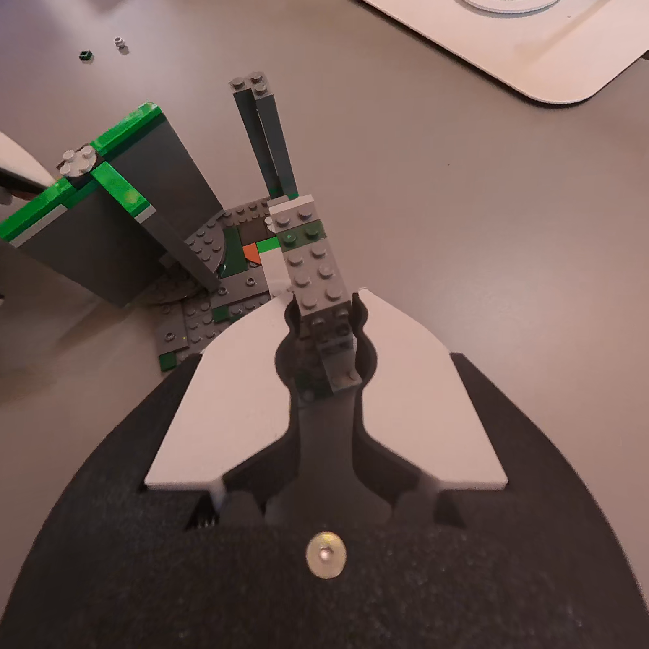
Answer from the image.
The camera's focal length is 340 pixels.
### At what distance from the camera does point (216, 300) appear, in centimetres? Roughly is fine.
That's 18 cm.

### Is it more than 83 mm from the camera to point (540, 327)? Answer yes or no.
yes

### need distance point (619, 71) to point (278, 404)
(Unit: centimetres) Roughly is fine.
Approximately 30 cm.

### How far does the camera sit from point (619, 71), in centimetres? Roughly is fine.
It's 21 cm away.

